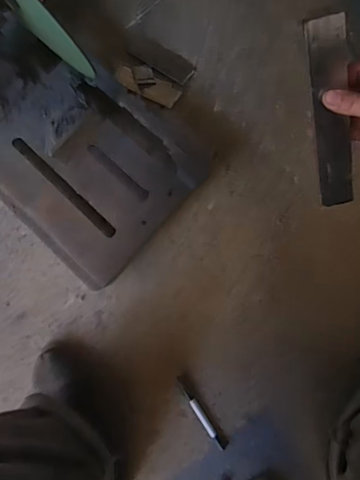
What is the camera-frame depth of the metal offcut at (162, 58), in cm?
86.9
